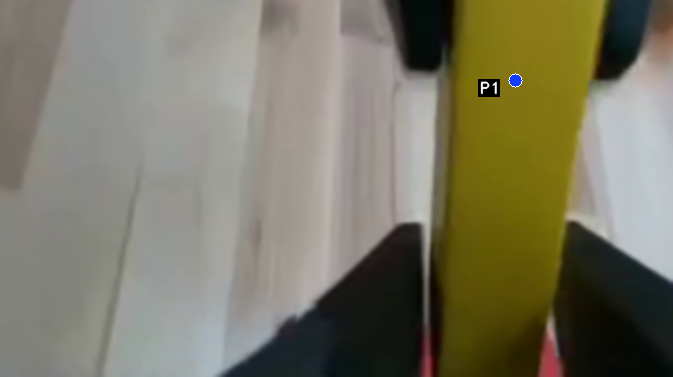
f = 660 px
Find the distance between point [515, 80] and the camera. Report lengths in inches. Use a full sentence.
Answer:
The camera is separated from point [515, 80] by 2.7 inches.
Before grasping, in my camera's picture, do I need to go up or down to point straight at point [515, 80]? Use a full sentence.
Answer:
To aim directly at point [515, 80], the end effector must shift, in its own camera frame, up.
